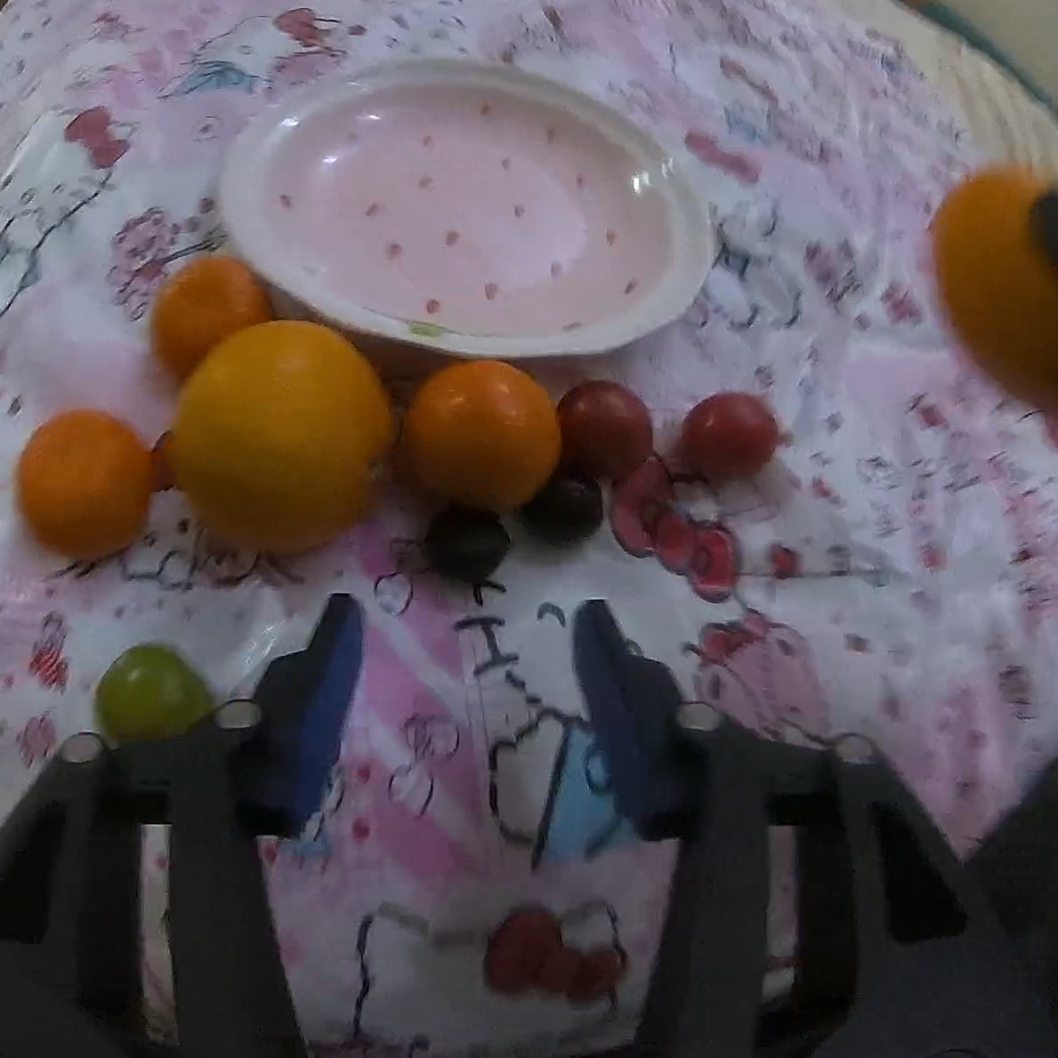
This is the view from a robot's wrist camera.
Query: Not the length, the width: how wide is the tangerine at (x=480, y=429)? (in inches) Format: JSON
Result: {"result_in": 1.7}
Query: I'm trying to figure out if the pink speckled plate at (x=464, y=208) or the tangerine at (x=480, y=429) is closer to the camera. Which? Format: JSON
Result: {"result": "tangerine"}
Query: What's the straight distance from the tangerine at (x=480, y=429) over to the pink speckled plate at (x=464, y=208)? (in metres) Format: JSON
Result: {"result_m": 0.124}
